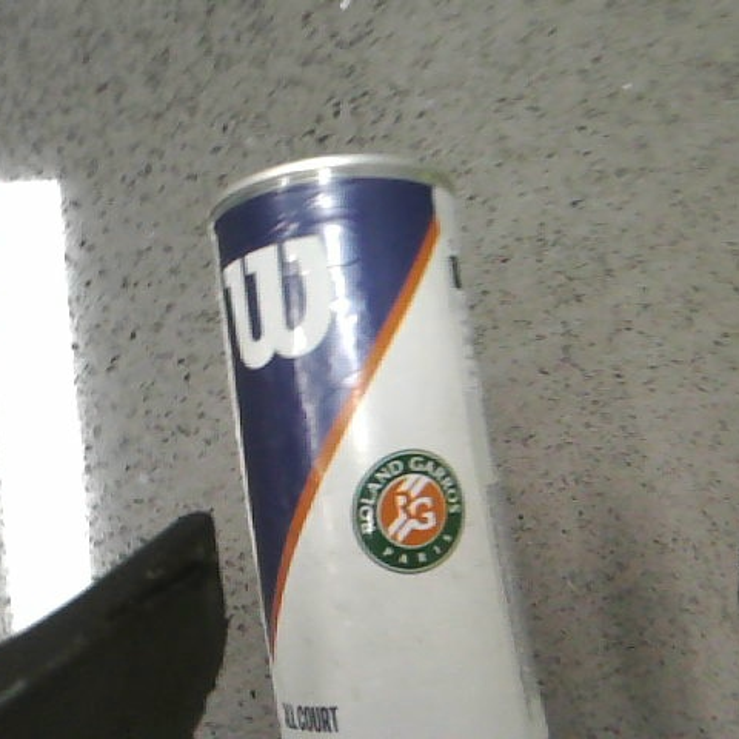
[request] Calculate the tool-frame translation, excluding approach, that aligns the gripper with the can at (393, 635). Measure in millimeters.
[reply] left 22 mm; down 58 mm
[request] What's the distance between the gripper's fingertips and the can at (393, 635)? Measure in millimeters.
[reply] 80 mm
